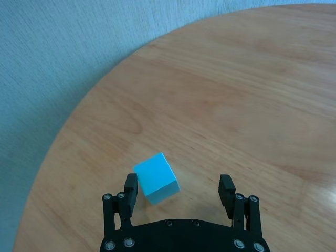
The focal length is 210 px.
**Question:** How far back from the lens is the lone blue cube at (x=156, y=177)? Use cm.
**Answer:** About 17.5 cm

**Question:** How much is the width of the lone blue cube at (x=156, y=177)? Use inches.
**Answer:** About 1.2 in

